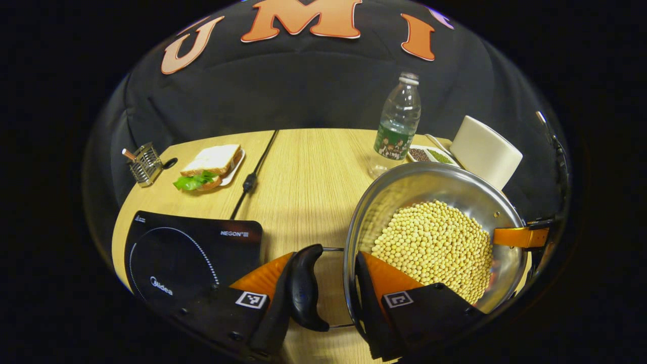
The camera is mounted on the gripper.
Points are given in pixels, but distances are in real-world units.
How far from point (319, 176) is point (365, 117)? Approximately 12.1 inches.
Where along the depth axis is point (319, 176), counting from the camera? I'd say 10.9 inches.
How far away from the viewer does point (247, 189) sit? Estimated at 9.1 inches.
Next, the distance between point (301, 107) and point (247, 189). Estimated: 12.7 inches.
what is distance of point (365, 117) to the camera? Point (365, 117) sits about 17.7 inches away.
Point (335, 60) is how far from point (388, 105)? Around 10.5 inches.
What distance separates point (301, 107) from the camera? Maybe 16.5 inches.
